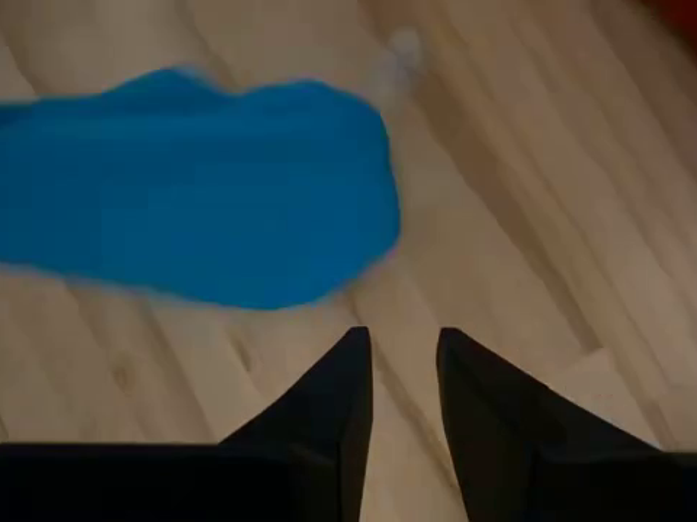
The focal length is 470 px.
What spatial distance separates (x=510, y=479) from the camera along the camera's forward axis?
0.068 m

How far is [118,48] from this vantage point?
36.6 centimetres

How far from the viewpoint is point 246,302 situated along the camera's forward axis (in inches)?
13.70

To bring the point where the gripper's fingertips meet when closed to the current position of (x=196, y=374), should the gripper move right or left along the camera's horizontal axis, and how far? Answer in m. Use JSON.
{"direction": "left", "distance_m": 0.124}

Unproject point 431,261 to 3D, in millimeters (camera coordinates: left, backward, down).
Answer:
(-60, -338, 1)

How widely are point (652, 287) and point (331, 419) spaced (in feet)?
1.111

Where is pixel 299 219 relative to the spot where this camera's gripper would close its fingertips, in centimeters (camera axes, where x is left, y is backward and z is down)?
(4.9, -23.9, -4.9)

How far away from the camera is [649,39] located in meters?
0.332

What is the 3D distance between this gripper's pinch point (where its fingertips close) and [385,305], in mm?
231

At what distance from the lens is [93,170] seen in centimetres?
36.3

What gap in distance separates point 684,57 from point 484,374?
1.215 ft

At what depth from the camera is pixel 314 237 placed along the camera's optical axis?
0.346m

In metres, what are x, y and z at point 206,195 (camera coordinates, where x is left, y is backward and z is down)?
(0.106, -0.355, -0.049)

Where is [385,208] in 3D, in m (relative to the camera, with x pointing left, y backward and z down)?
(-0.027, -0.342, -0.038)

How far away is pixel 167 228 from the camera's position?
35.6cm

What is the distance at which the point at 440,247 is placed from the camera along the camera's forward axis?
33.8cm

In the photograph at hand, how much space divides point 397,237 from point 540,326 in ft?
0.393

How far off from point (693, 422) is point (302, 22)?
401 mm

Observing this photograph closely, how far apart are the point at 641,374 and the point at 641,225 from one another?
10.5 centimetres

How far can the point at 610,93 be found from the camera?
33.3cm

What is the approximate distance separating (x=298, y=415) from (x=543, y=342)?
0.996ft

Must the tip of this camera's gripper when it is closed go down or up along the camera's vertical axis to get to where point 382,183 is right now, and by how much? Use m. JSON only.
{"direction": "up", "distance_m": 0.075}
